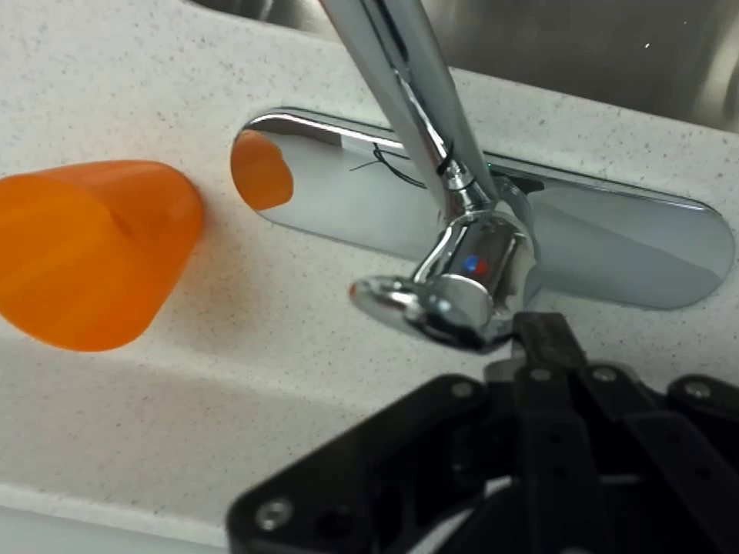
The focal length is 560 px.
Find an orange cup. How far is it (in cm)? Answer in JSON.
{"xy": [85, 254], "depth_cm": 26.8}
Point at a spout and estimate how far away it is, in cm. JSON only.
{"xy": [415, 92], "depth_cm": 18.2}
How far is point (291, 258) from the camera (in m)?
0.30
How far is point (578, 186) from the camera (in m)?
0.27
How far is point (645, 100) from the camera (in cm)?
39.2
